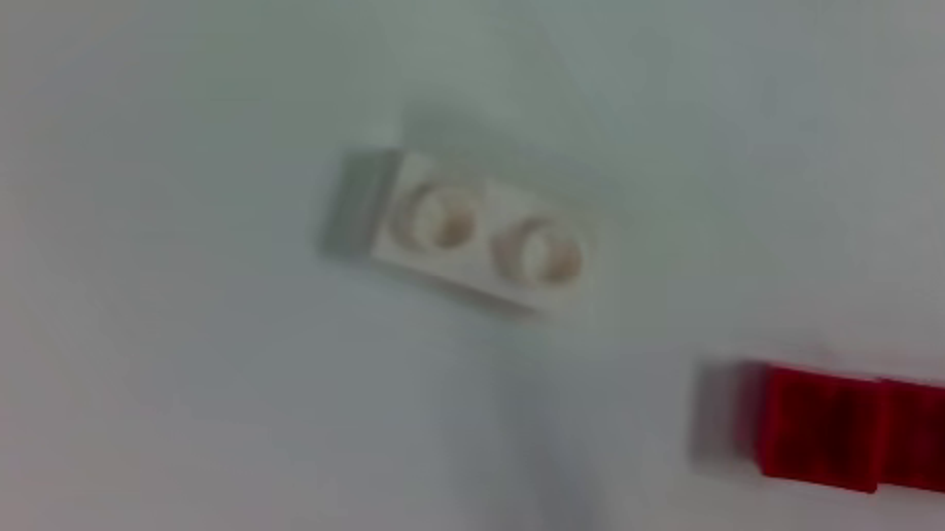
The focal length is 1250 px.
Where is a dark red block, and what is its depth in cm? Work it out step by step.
Position in the image: (822, 420)
Endpoints: (761, 420), (883, 438)
Size in pixels = sqrt((883 - 761)^2 + (438 - 420)^2) = 123 px
Real size: about 1.8 cm
Distance from the camera = focal length * real size / size in pixels = 1250 * 1.8 / 123 = 18.3 cm
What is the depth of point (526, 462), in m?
0.181
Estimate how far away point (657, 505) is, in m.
0.185
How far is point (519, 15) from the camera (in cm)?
18.4
